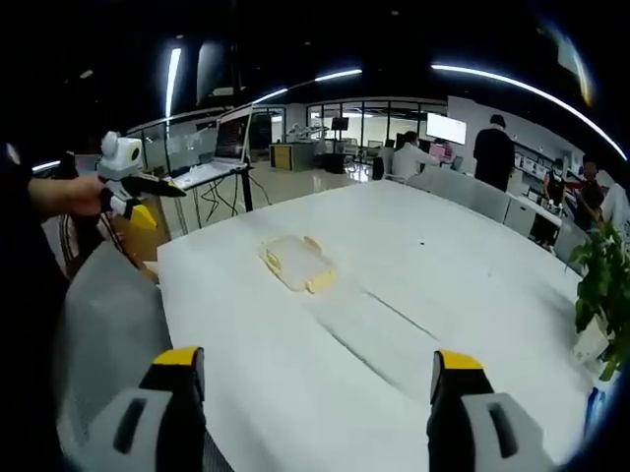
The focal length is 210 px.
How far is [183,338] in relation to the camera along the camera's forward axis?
25.8cm

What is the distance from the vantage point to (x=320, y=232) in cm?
55.2

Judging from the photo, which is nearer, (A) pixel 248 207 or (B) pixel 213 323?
(B) pixel 213 323

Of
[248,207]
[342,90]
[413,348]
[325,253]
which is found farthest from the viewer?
[342,90]

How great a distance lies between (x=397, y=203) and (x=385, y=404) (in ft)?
2.491

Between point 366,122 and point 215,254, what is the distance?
6144 mm

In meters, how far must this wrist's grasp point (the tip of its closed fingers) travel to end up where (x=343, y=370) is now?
0.147

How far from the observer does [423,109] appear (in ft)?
13.111

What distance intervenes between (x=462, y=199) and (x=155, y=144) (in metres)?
6.471

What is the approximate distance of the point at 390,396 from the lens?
197 millimetres

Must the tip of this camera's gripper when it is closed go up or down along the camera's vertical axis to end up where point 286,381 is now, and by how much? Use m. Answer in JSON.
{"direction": "down", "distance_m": 0.105}

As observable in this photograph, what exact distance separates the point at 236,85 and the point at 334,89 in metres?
5.788

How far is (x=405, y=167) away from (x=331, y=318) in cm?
236.9

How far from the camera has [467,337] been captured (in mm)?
254

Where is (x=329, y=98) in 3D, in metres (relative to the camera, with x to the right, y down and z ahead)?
(0.381, -4.544, 4.843)

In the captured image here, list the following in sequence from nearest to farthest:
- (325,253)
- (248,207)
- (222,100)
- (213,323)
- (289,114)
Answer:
(213,323), (325,253), (248,207), (222,100), (289,114)

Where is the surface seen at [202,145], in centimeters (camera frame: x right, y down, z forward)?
(-317.5, -301.1, 455.0)

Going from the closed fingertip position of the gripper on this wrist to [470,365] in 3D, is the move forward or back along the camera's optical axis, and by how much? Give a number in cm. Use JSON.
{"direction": "back", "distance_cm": 5.8}

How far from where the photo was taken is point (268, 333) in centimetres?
28.4

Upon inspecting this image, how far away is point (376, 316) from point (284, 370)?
6.52 inches

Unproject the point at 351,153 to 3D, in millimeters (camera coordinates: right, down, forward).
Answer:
(936, -2607, 4942)

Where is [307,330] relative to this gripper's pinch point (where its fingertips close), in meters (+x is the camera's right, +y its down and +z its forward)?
(-0.024, 0.060, 0.163)

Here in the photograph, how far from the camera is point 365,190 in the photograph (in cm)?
93.3

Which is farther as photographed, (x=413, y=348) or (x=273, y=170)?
(x=273, y=170)

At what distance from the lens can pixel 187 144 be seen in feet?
14.106

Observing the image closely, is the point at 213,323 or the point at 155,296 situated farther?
the point at 155,296

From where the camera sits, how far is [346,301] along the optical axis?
342mm
